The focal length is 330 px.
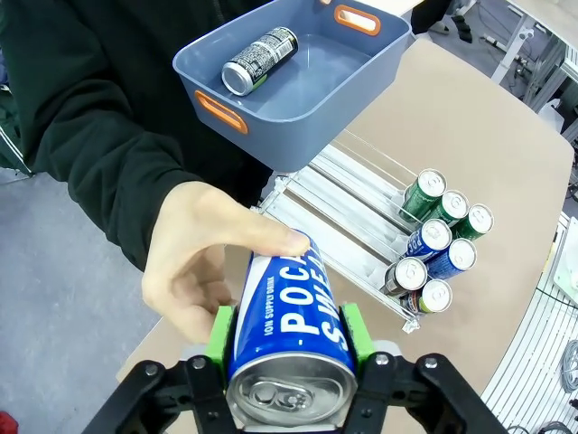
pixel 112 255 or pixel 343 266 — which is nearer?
pixel 343 266

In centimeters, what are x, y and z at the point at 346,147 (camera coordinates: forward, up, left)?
(69.2, 15.4, -12.2)

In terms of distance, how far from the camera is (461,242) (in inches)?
18.41

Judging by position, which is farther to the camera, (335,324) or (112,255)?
(112,255)

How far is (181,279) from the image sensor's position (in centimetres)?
21.8

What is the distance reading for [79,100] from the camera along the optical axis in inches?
13.38

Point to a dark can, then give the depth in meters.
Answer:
(260,59), 0.381 meters

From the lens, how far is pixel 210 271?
0.247 meters

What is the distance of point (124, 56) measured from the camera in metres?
0.386

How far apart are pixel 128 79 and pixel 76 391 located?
1.649m

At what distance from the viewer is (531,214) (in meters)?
0.631

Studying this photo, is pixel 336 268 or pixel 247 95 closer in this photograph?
pixel 247 95

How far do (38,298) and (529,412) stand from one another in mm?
2261

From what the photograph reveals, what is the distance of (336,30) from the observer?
1.479 ft

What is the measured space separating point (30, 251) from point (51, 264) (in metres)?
0.224

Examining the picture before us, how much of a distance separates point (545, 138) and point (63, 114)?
109.6 centimetres

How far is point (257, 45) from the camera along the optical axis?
0.384 metres

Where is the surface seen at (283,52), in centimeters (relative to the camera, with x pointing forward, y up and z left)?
(40.3, 22.5, 1.0)
